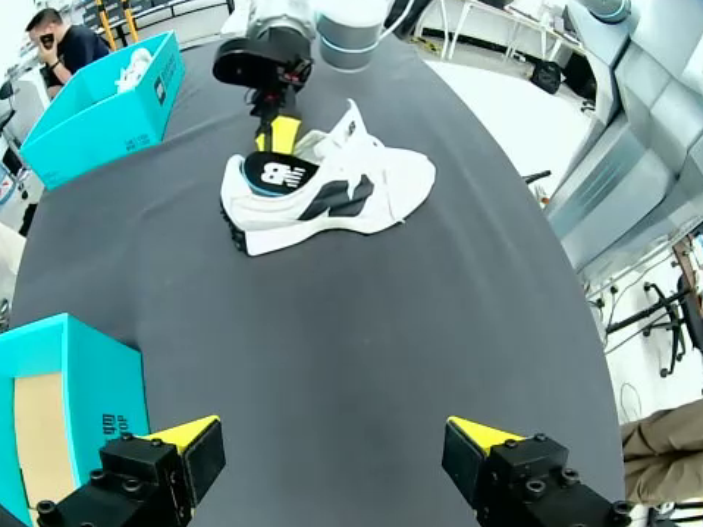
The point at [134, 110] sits 39 cm from the camera.
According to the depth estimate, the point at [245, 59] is 29 cm from the camera.
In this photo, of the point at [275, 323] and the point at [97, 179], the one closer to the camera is the point at [275, 323].
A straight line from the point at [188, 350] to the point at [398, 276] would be 27 cm long.
